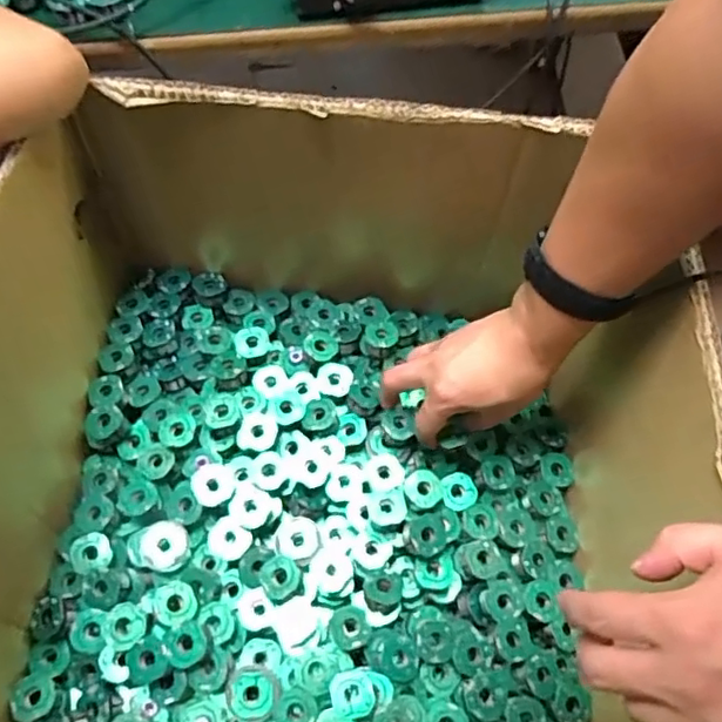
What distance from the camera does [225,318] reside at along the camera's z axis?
664 mm

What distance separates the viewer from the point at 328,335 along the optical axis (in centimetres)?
61.7

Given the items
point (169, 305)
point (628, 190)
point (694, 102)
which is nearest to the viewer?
point (694, 102)

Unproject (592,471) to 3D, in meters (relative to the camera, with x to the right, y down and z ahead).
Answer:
(0.194, 0.093, 0.549)

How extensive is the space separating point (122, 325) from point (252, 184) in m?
0.183

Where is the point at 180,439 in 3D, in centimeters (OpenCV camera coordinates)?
(-15.4, 6.7, 55.9)

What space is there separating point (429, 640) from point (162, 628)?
20.2 centimetres

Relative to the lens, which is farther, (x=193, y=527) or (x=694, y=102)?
(x=193, y=527)

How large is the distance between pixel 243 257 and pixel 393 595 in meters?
0.337

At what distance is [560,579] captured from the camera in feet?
1.775

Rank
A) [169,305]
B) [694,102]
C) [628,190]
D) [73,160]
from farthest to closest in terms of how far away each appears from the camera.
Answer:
[169,305], [73,160], [628,190], [694,102]

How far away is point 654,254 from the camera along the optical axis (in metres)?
0.379

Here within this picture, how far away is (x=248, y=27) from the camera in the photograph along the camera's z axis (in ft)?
1.888

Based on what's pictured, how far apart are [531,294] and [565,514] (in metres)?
0.223

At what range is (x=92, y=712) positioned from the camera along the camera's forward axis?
1.634 feet

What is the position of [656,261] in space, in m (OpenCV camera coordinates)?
(0.173, -0.058, 0.384)

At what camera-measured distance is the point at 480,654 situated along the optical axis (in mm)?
506

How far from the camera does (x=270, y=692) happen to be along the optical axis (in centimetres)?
48.4

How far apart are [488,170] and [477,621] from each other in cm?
35.9

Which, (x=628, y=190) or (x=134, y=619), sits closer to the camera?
(x=628, y=190)

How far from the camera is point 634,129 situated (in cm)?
32.6

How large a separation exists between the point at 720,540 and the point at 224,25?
54.6 centimetres

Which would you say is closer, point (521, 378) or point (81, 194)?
point (521, 378)
